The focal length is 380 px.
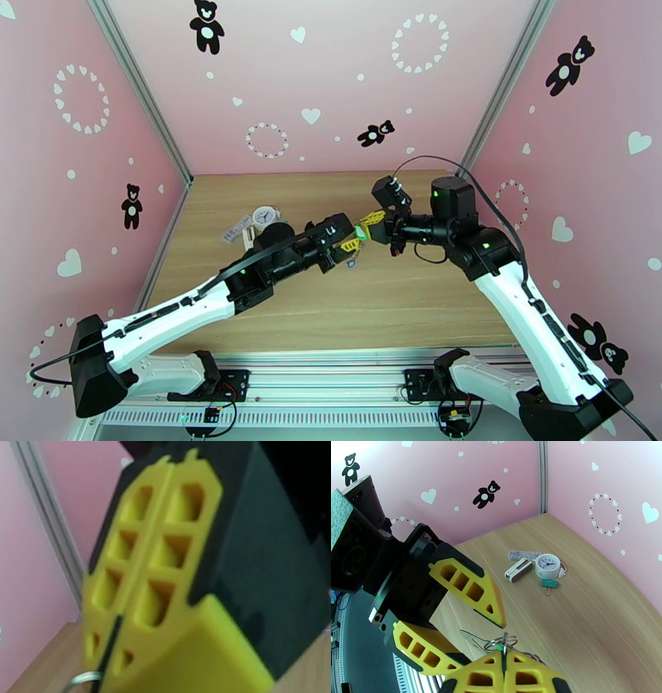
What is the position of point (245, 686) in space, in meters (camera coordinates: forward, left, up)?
(0.081, -0.018, -0.026)

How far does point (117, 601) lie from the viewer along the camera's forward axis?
0.09m

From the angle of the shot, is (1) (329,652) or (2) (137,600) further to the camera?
(1) (329,652)

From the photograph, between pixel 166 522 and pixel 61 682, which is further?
pixel 61 682

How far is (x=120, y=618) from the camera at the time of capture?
8.9 centimetres

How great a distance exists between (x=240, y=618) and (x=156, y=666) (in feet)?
0.07

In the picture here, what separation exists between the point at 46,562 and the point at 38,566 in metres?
0.03

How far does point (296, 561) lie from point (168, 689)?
42 mm

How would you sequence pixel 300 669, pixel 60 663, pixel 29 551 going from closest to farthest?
pixel 300 669 < pixel 60 663 < pixel 29 551

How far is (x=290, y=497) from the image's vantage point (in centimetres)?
9.2

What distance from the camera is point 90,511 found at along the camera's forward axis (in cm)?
78.2

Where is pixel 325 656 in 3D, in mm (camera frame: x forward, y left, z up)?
(553, -258, -133)

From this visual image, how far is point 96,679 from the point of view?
8.7cm

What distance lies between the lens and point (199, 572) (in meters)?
0.07

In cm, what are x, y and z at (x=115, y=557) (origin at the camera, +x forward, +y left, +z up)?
(10.1, 1.3, 0.3)

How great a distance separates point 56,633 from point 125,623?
78.6 centimetres

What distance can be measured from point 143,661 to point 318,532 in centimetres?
6.2

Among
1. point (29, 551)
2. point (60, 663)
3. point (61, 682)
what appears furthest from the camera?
point (29, 551)

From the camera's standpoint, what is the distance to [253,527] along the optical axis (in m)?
0.08

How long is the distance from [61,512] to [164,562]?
768 millimetres

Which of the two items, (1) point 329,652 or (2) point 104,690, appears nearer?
(2) point 104,690

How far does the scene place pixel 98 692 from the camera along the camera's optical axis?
0.283 ft

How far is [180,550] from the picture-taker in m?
0.09
